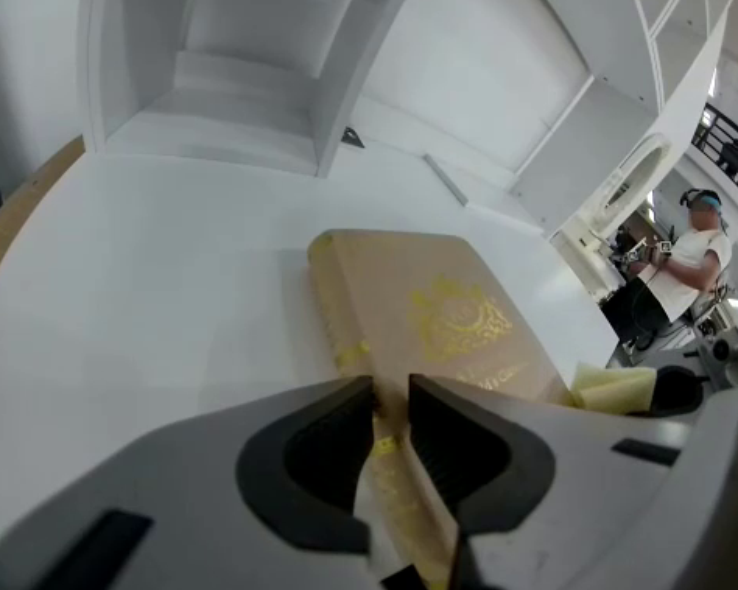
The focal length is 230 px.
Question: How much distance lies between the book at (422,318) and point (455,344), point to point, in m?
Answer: 0.027 m

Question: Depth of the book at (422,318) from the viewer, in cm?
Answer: 14.7 cm

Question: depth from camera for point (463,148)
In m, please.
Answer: 0.528 m

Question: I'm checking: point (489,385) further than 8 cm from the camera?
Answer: yes

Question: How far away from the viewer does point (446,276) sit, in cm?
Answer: 18.1 cm

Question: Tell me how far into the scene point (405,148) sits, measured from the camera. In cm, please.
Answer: 49.0 cm

